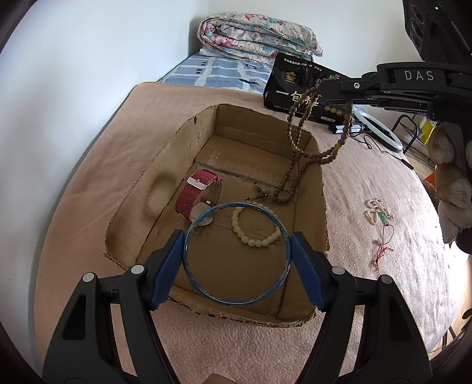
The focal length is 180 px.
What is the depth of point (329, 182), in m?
0.29
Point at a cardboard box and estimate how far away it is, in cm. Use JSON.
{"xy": [243, 144], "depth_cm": 29.9}
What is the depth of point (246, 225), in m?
0.20
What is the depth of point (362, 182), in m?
0.31
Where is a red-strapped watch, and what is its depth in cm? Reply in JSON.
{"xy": [205, 183], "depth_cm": 16.2}
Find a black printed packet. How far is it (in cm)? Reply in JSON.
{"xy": [292, 75], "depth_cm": 35.7}
